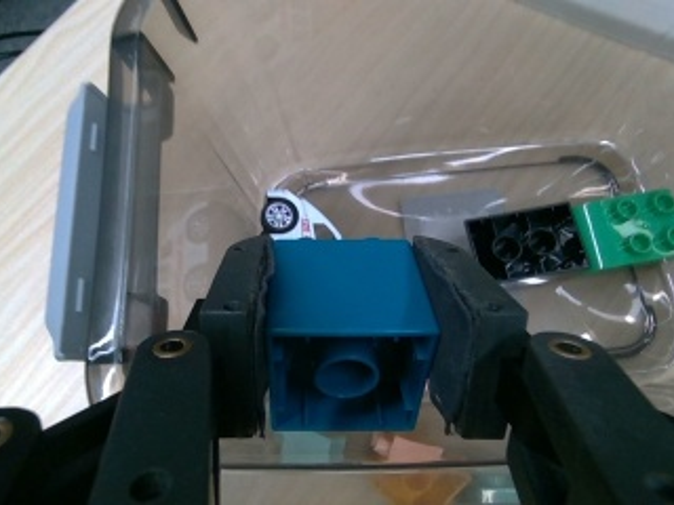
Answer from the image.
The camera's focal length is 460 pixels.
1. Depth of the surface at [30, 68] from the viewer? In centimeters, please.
29.3 cm.
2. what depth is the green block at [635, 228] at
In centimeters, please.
21.7 cm.
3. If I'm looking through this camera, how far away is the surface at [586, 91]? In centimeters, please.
26.4 cm.
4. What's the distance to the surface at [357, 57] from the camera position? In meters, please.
0.279 m.
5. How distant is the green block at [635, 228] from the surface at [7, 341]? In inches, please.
12.8 in.
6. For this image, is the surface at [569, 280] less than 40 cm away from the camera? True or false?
True.
